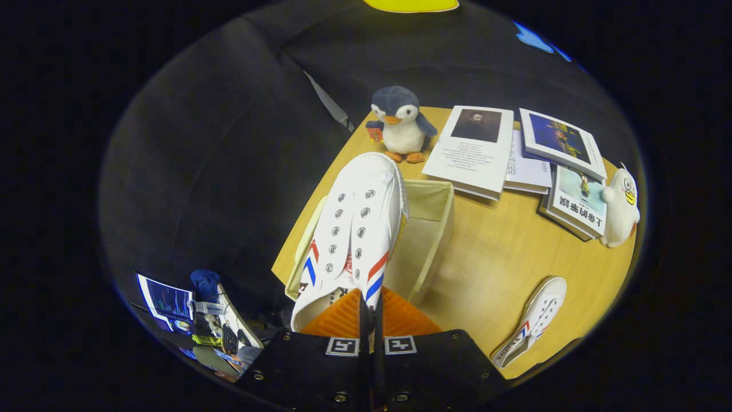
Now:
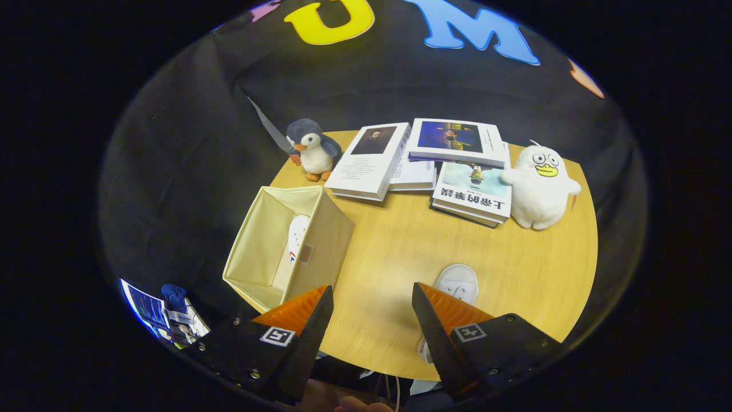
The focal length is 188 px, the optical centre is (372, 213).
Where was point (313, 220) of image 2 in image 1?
[446, 223]
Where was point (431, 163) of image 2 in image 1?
[547, 165]
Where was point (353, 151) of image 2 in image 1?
[453, 133]
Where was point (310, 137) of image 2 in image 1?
[408, 109]
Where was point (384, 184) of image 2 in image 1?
[503, 181]
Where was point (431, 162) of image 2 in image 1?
[546, 163]
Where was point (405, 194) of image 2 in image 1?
[514, 193]
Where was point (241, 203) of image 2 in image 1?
[292, 182]
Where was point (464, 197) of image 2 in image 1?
[577, 209]
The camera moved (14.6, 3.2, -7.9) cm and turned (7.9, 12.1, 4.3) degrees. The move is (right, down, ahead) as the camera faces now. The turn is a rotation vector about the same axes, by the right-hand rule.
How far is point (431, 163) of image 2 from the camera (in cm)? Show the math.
Match in image 1: (547, 165)
Lens distortion: too large to triangulate
Estimated depth ≈ 40.8 cm
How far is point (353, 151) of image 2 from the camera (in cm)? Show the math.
Match in image 1: (453, 133)
Lens distortion: too large to triangulate
Estimated depth ≈ 51.3 cm
